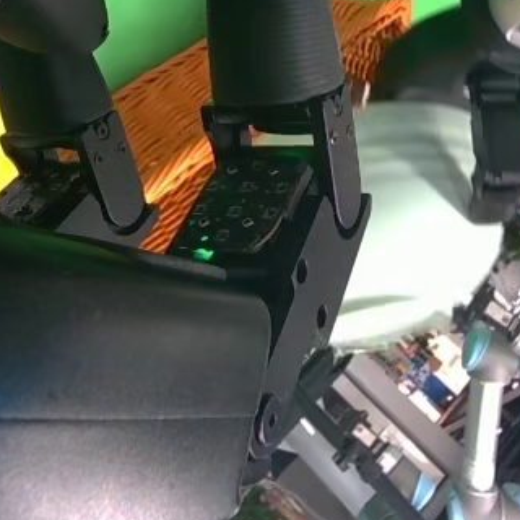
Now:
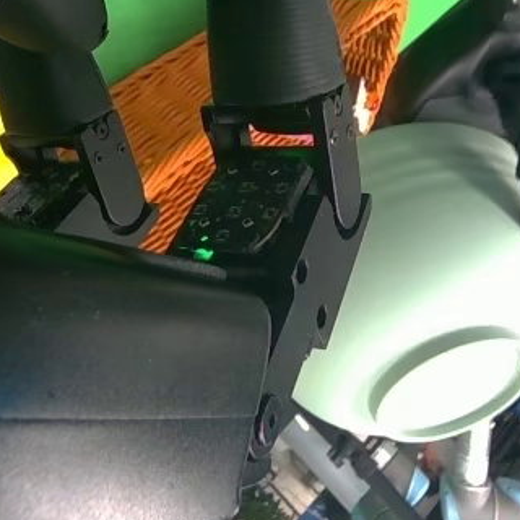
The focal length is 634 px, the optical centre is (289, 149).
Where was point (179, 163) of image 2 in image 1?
[184, 166]
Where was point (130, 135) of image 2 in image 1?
[135, 138]
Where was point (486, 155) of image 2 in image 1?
moved
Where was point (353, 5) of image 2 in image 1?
[358, 9]
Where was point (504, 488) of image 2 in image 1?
[511, 494]
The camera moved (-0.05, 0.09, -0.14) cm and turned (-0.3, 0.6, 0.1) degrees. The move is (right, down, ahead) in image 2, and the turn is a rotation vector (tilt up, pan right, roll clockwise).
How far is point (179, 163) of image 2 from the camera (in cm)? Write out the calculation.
Match in image 1: (184, 166)
Lens distortion: small
Without the rotation = (184, 166) rotated by (0.3, -0.6, -0.1) degrees = (177, 163)
Shift in x = 177 - 179 = -2 px, too small to triangulate
Estimated depth ~ 34.4 cm
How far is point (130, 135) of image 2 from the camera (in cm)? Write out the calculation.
Match in image 1: (135, 138)
Lens distortion: small
Without the rotation = (135, 138) rotated by (0.3, -0.6, -0.1) degrees = (128, 135)
Shift in x = 128 - 130 = -2 px, too small to triangulate
Estimated depth ~ 35.7 cm
